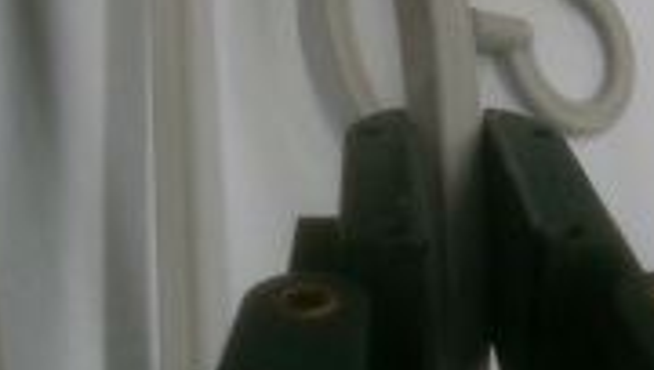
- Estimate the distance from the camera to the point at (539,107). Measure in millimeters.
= 268
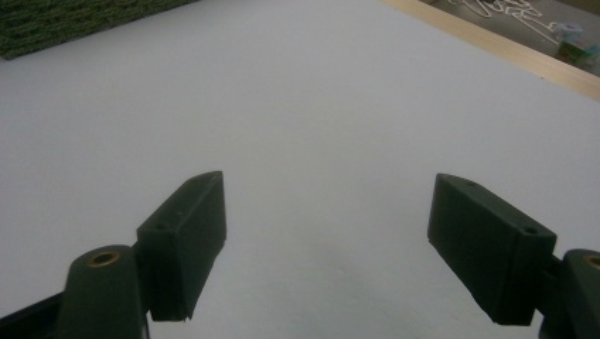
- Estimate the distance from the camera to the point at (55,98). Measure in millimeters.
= 292
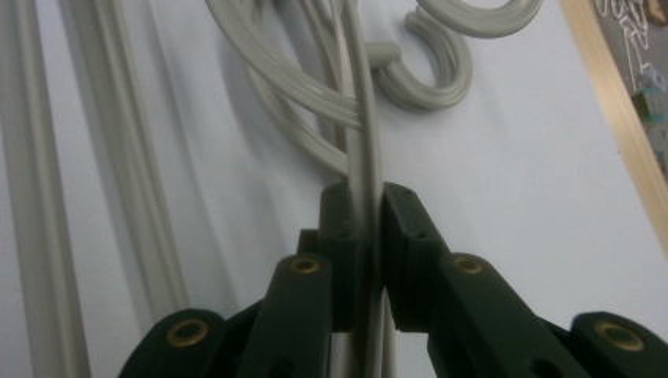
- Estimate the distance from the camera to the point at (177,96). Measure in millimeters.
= 152
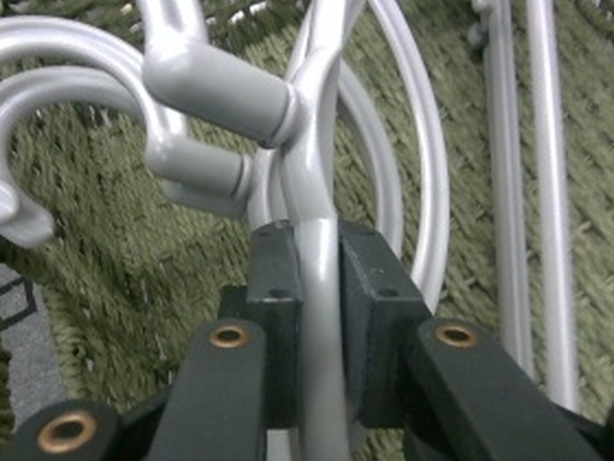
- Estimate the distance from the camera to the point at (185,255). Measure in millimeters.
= 212
